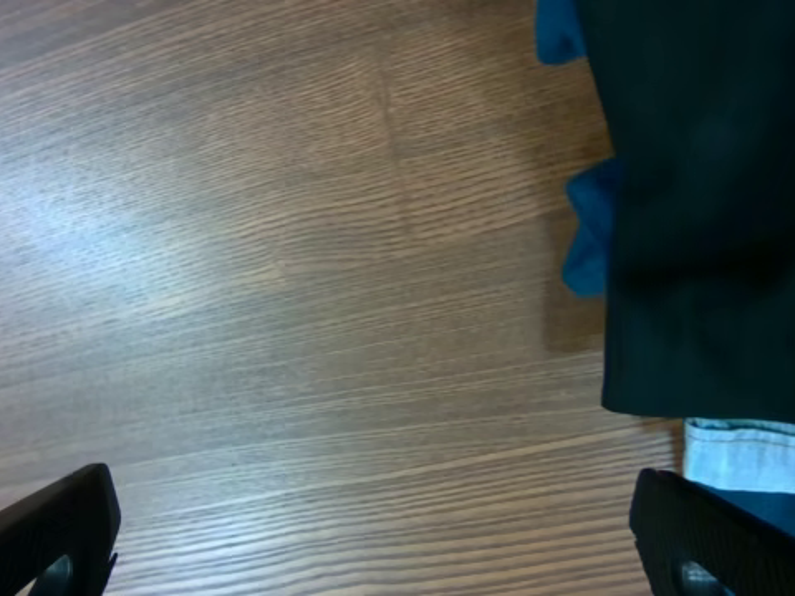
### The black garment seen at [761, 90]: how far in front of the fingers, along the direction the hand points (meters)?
About 0.112 meters

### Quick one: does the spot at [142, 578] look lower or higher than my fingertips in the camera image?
Lower

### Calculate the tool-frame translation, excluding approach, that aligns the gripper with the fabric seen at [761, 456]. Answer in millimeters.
Right 168 millimeters, down 93 millimeters

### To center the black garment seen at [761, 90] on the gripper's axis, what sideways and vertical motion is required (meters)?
Right 0.120 meters, up 0.061 meters

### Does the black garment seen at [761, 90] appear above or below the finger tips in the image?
Above

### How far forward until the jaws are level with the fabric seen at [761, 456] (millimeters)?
About 117 millimeters

